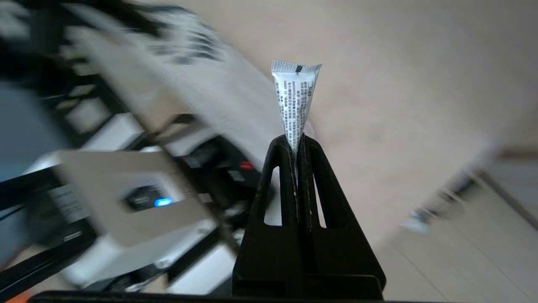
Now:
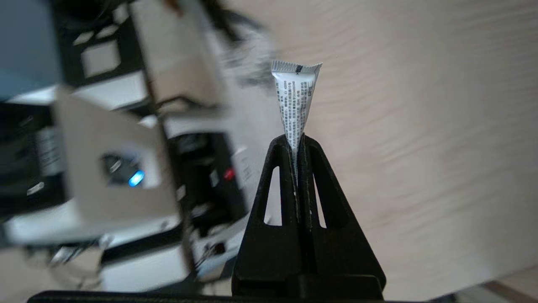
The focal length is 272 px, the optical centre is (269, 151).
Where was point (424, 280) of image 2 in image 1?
[430, 175]
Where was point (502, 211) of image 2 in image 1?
[478, 82]
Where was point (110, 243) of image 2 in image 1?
[167, 263]
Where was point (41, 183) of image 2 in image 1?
[79, 232]
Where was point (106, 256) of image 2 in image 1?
[171, 275]
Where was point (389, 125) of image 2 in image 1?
[344, 53]
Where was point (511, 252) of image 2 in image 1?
[500, 116]
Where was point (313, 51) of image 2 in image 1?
[250, 20]
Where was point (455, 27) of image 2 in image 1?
out of view
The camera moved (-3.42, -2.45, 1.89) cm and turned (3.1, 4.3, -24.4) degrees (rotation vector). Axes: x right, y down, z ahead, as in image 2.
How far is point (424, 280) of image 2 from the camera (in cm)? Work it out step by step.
Same point in image 1: (430, 175)
Lens distortion: small
With the camera's turn undone = (430, 175) rotated by (-3.1, -4.3, 24.4) degrees = (380, 247)
Disparity in x = 380 - 424 = -44 px
Pixels from centre = 380 - 269 = 111 px
Depth = (focal length * move right - pixels from centre * move ahead) / disparity = (272 * (-3.42) - 111 * 1.89) / (-44) = (-930.24 - 209.79) / (-44) = -1140.03 / (-44) = 25.9 cm
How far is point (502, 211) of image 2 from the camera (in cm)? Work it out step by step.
Same point in image 1: (478, 82)
Lens distortion: small
With the camera's turn undone = (478, 82) rotated by (-3.1, -4.3, 24.4) degrees = (453, 183)
Disparity in x = 453 - 502 = -49 px
Pixels from centre = 453 - 269 = 184 px
Depth = (focal length * move right - pixels from centre * move ahead) / disparity = (272 * (-3.42) - 184 * 1.89) / (-49) = (-930.24 - 347.76) / (-49) = -1278 / (-49) = 26.1 cm
